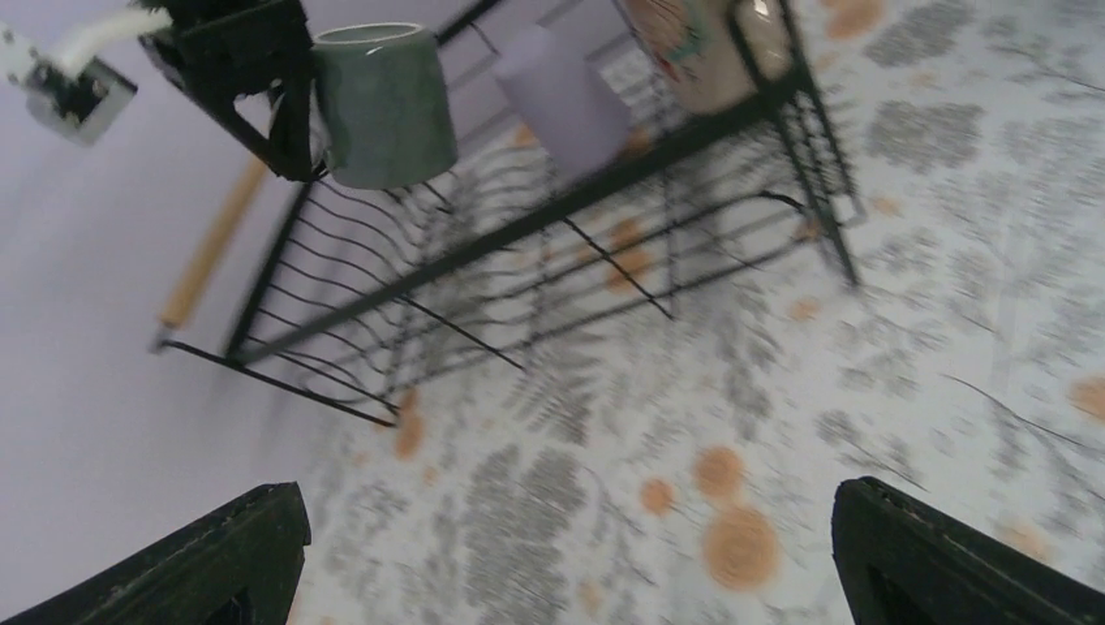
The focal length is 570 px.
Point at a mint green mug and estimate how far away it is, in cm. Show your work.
Location: (381, 94)
Edge pixels: (320, 113), (447, 97)
Apparent size = √((447 - 320)² + (113 - 97)²) = 128 px
True size ≈ 7.9 cm
Distance from the camera = focal length · true size / apparent size = 570 · 7.9 / 128 = 35.2 cm
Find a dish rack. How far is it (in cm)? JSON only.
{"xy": [424, 279], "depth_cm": 30.3}
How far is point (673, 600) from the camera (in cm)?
28.7
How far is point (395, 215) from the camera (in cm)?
75.9
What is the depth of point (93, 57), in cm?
26.0
